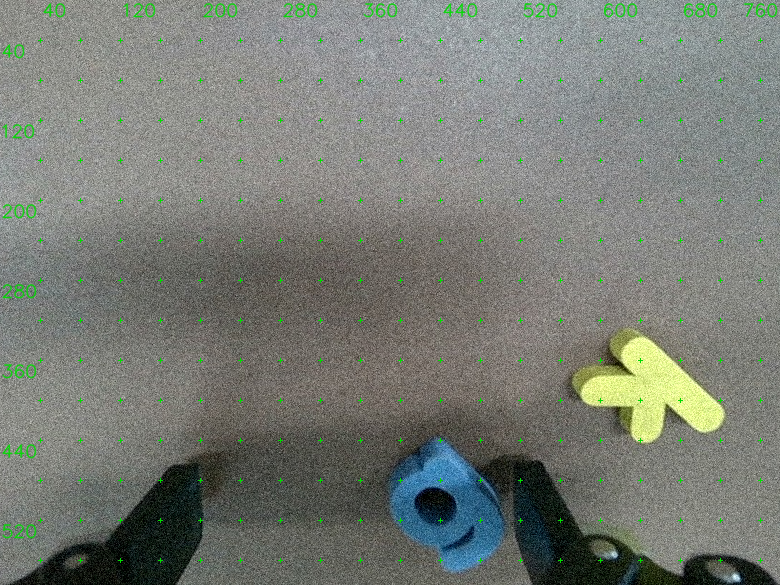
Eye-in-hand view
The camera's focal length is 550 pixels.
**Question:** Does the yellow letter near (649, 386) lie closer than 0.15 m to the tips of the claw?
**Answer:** yes

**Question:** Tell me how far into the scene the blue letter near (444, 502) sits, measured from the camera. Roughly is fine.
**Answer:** around 0.14 m

